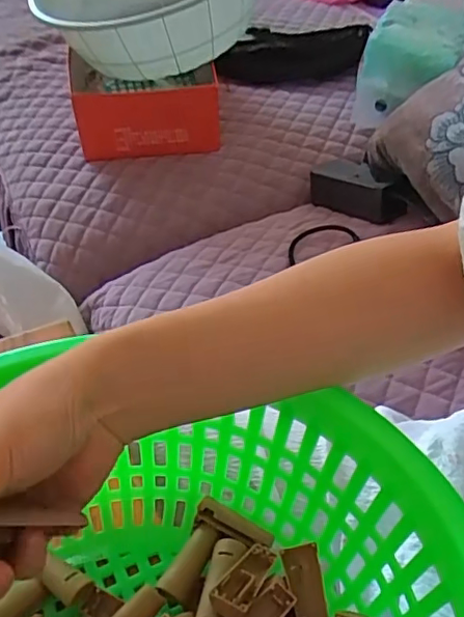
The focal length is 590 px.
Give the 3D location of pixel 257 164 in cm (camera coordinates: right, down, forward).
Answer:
(3.8, -20.6, 86.6)

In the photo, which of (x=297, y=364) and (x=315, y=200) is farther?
(x=315, y=200)

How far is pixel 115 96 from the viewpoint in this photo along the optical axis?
80.1 centimetres

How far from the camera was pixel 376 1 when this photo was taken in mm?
1384

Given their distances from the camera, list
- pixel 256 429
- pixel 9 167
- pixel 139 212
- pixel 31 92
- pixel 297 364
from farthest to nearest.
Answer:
pixel 31 92 → pixel 9 167 → pixel 139 212 → pixel 256 429 → pixel 297 364

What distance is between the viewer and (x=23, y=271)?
2.449 ft

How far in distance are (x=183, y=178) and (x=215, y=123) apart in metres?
0.10

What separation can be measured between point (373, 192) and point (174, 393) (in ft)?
1.73

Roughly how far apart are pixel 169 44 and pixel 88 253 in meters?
0.28

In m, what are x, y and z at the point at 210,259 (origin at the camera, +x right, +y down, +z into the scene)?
(-0.026, -0.057, 0.718)

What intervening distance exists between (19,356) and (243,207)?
1.762 feet

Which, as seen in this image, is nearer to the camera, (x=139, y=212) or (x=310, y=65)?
(x=139, y=212)

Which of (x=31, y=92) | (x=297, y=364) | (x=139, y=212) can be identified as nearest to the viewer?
(x=297, y=364)

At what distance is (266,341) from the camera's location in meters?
0.28

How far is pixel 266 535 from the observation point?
34.6 cm

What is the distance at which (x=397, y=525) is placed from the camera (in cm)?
28.4

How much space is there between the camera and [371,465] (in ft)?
0.97

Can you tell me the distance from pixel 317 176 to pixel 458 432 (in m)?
0.52

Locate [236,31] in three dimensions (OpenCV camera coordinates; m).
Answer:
(0.007, -0.384, 0.854)

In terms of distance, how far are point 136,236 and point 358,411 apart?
1.739ft

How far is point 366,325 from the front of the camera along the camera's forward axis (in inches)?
11.37

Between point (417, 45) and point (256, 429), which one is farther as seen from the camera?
point (417, 45)

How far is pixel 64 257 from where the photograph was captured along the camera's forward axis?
76.7 cm
